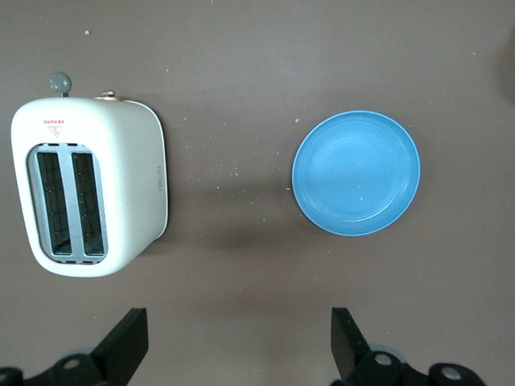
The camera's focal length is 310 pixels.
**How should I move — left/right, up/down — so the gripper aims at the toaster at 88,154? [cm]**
left: 20.6; up: 9.5

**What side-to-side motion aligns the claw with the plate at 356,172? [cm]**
right: 16.6

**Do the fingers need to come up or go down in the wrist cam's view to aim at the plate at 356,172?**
up

